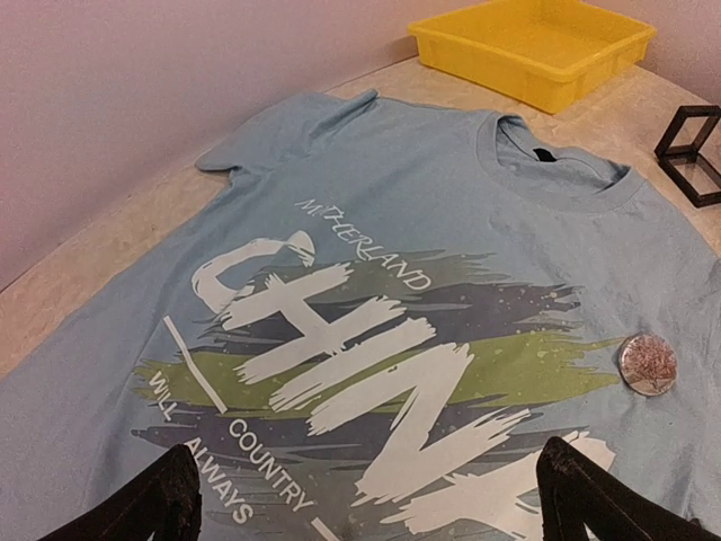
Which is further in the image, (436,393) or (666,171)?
(666,171)

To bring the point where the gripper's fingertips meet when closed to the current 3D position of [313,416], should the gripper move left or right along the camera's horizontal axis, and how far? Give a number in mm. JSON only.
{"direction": "left", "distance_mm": 30}

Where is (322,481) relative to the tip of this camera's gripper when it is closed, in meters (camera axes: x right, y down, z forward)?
(-0.023, 0.067, 0.107)

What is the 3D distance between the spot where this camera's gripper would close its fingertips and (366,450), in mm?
126

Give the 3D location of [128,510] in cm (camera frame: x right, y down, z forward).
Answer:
(-4.7, 4.8, 6.1)

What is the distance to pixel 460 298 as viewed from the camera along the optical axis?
0.262 m

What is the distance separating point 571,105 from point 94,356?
56.4 centimetres

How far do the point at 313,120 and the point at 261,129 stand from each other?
0.210ft

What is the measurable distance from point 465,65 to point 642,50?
1.124 feet

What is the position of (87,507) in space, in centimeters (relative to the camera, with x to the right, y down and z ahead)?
(-19.1, 16.5, 19.7)

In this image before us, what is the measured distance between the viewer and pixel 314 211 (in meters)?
0.337

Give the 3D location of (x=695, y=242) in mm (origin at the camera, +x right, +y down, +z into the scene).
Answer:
(274, -23, 246)

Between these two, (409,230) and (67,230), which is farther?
(67,230)

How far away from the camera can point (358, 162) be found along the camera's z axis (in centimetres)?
37.2

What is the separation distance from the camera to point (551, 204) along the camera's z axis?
300mm

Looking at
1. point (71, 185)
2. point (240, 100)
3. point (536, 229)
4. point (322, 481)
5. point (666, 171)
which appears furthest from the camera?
point (240, 100)

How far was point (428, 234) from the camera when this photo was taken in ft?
0.992

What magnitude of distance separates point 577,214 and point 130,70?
47.3 cm

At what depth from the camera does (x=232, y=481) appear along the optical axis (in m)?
0.207

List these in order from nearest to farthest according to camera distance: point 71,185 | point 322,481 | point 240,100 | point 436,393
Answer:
1. point 322,481
2. point 436,393
3. point 71,185
4. point 240,100

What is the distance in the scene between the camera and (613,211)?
11.14 inches

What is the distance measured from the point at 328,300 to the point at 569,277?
6.77 inches

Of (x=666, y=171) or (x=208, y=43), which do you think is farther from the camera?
(x=208, y=43)

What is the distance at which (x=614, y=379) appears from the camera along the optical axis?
20.3 cm

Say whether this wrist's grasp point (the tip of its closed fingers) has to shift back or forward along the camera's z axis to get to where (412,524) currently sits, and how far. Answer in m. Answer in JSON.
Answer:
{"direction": "forward", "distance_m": 0.085}

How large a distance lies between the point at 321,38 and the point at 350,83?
0.075 meters

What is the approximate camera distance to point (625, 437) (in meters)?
0.180
